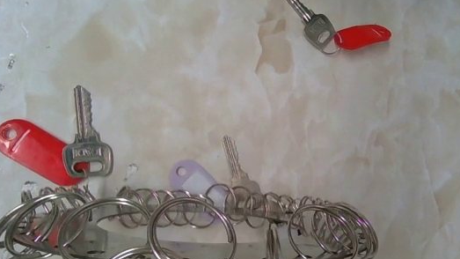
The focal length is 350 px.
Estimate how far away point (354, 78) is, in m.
0.27
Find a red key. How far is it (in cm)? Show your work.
Position in the image: (22, 141)
Opposite edges: (30, 169), (50, 135)
Apparent size = √((50 − 30)² + (169 − 135)²) = 39 px
True size ≈ 2.1 cm
Depth = focal length × true size / apparent size = 350 × 2.1 / 39 = 18.8 cm
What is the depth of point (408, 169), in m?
0.29
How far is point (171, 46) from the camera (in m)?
0.22
